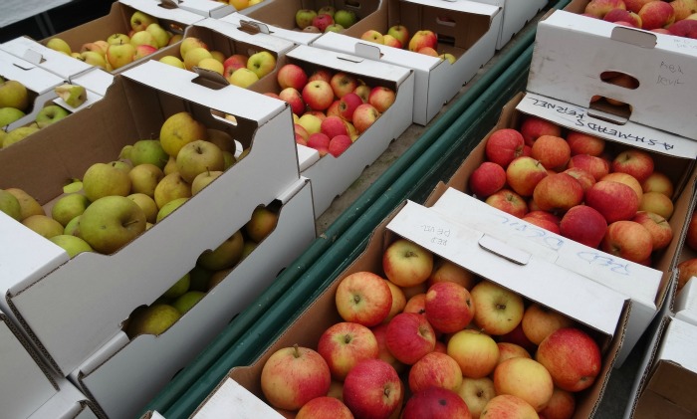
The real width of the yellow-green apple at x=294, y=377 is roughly 7.3cm.
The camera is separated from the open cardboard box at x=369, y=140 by 112.4cm.
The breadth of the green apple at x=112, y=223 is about 8.0cm.
